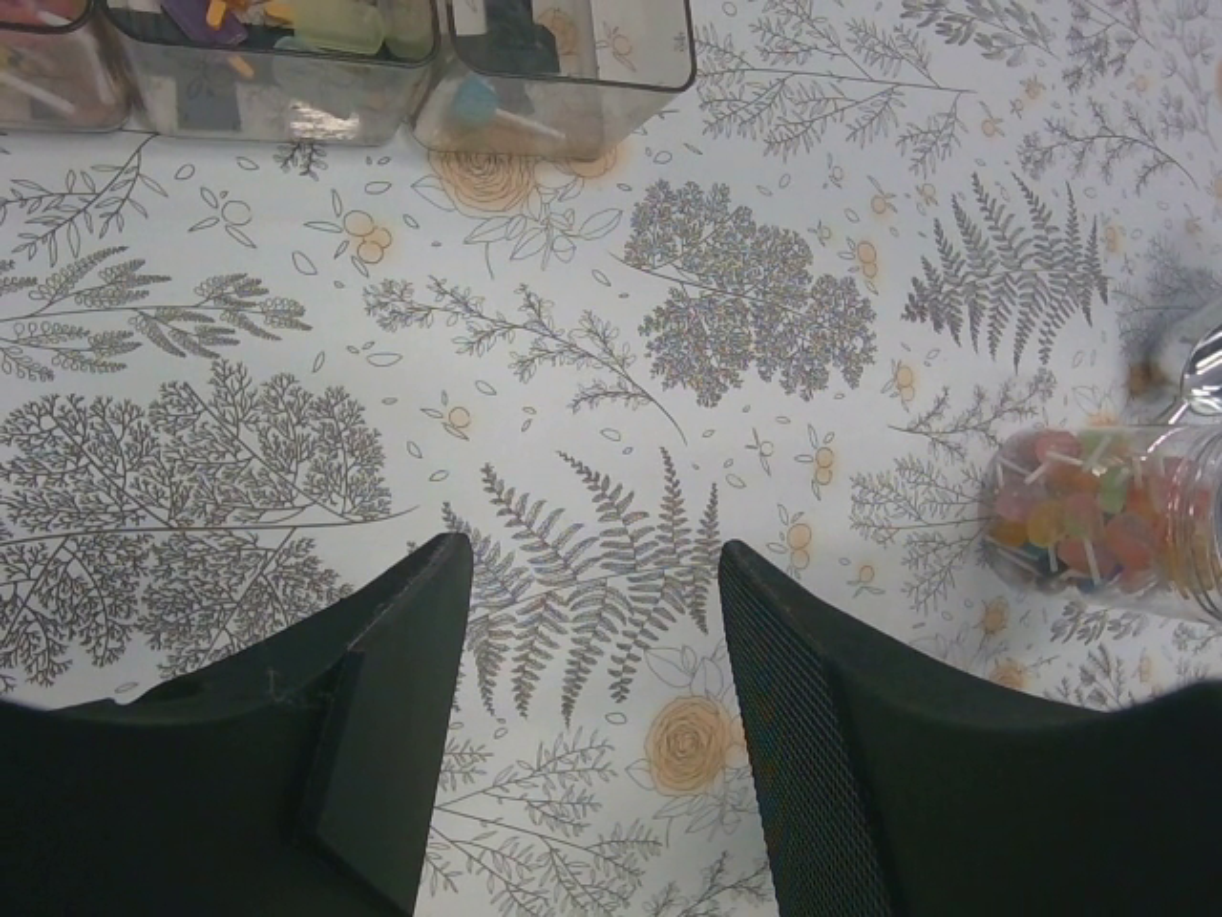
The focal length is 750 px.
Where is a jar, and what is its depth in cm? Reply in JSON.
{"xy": [1100, 514], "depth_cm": 33.4}
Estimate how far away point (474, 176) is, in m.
0.26
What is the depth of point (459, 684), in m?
0.26
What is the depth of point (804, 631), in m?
0.10
